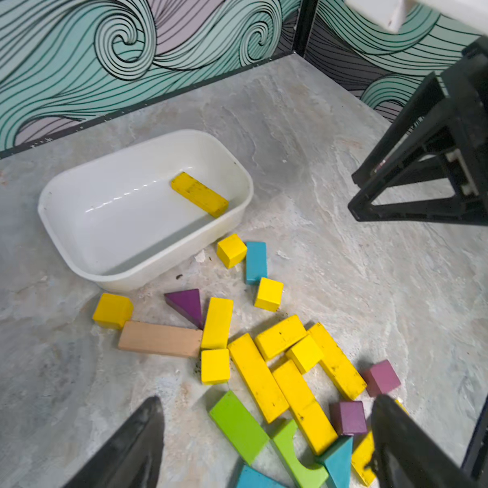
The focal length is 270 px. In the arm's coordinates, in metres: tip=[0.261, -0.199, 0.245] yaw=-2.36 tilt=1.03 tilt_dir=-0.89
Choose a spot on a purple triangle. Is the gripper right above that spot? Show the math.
Purple triangle: pixel (184, 300)
Going straight down, the gripper lands at: (234, 421)
Offset right in the picture ≈ -0.066 m
Offset up in the picture ≈ 0.116 m
Picture right, in the arm's axes = (cos(yaw), sin(yaw)) = (cos(-2.36), sin(-2.36)) = (-0.710, -0.704)
Picture up, in the arm's axes = (-sin(yaw), cos(yaw)) = (0.704, -0.710)
Move = offset right × picture right + offset up × picture up = -0.066 × (-0.710, -0.704) + 0.116 × (0.704, -0.710) = (0.129, -0.036) m
Goal = tip + move = (0.261, -0.199) + (0.129, -0.036) = (0.390, -0.235) m
Length of the move = √(0.129² + (-0.036)²) = 0.134 m
Lined up (within 0.02 m)? 0.134 ≥ 0.02, so no
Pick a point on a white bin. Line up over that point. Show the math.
White bin: pixel (122, 226)
Going straight down, the gripper lands at: (234, 421)
Offset right in the picture ≈ -0.170 m
Offset up in the picture ≈ 0.224 m
Picture right, in the arm's axes = (cos(yaw), sin(yaw)) = (cos(-2.36), sin(-2.36)) = (-0.710, -0.704)
Picture up, in the arm's axes = (-sin(yaw), cos(yaw)) = (0.704, -0.710)
Move = offset right × picture right + offset up × picture up = -0.170 × (-0.710, -0.704) + 0.224 × (0.704, -0.710) = (0.278, -0.039) m
Goal = tip + move = (0.261, -0.199) + (0.278, -0.039) = (0.539, -0.238) m
Length of the move = √(0.278² + (-0.039)²) = 0.281 m
Lined up before moving (within 0.02 m)? 0.281 ≥ 0.02, so no
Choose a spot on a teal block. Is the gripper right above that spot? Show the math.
Teal block: pixel (336, 458)
Going straight down, the gripper lands at: (234, 421)
Offset right in the picture ≈ 0.103 m
Offset up in the picture ≈ -0.030 m
Picture right, in the arm's axes = (cos(yaw), sin(yaw)) = (cos(-2.36), sin(-2.36)) = (-0.710, -0.704)
Picture up, in the arm's axes = (-sin(yaw), cos(yaw)) = (0.704, -0.710)
Move = offset right × picture right + offset up × picture up = 0.103 × (-0.710, -0.704) + (-0.030) × (0.704, -0.710) = (-0.094, -0.051) m
Goal = tip + move = (0.261, -0.199) + (-0.094, -0.051) = (0.167, -0.250) m
Length of the move = √((-0.094)² + (-0.051)²) = 0.107 m
Lined up (within 0.02 m)? 0.107 ≥ 0.02, so no
